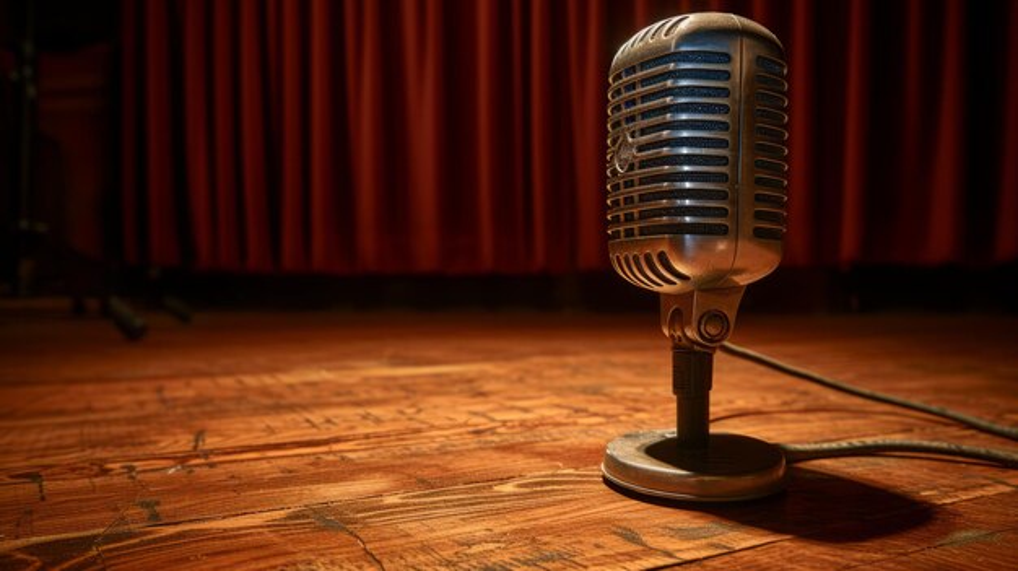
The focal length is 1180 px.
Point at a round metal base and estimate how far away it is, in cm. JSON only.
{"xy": [693, 469], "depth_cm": 56.7}
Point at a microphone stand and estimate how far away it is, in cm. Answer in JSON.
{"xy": [691, 433], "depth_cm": 59.5}
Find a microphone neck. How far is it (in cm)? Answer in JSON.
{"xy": [700, 318], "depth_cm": 55.8}
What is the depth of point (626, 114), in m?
0.565
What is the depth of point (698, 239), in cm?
53.5
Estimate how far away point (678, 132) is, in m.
0.534
